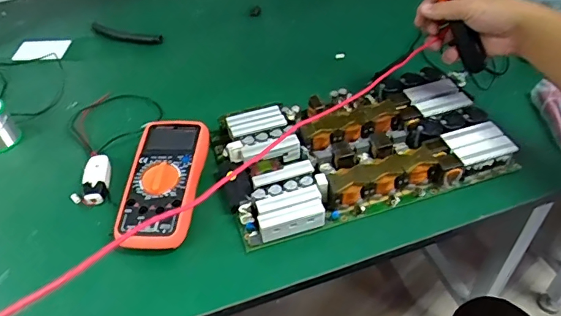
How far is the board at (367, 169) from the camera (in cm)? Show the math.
Edge pixels: (226, 205), (499, 126)
Physical size ~ 35.5 cm
Size in the image = sqrt((499 - 226)**2 + (205 - 126)**2) = 284 px
Focal length ~ 470 px
Distance from the camera = focal length * physical size / size in the image = 470 * 35.5 / 284 = 58.8 cm
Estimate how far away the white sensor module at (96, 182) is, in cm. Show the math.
Edge pixels: (100, 154), (93, 204)
Physical size ~ 6.3 cm
Size in the image = sqrt((100 - 93)**2 + (204 - 154)**2) = 50 px
Distance from the camera = focal length * physical size / size in the image = 470 * 6.3 / 50 = 59.2 cm
